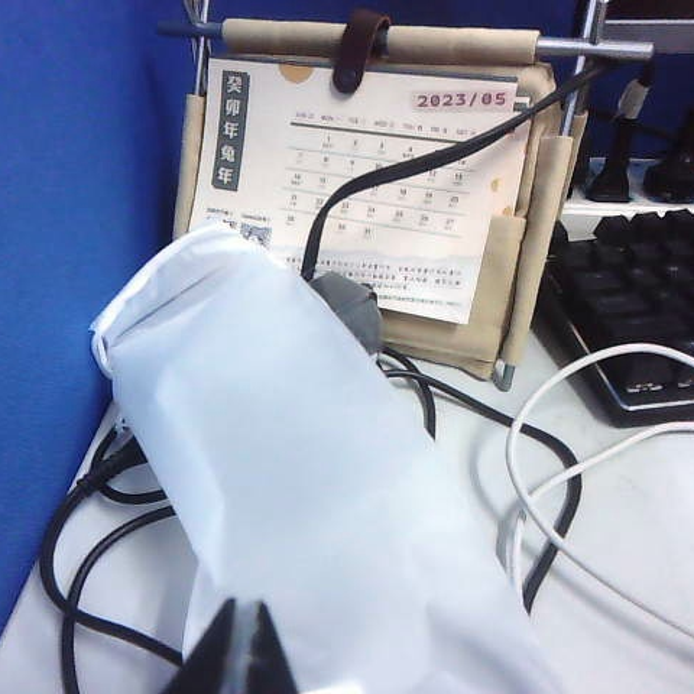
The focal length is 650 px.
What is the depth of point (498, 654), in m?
0.194
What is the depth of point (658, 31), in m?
0.328
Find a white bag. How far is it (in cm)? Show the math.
Position in the image: (311, 492)
Opposite edges: (192, 551), (429, 437)
Span in the image = sqrt((429 - 192)^2 + (551 - 437)^2) = 263 px
Actual span ≈ 8.9 cm
Depth = focal length * actual span / span in the image = 650 * 8.9 / 263 = 22.0 cm
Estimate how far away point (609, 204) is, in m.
0.421
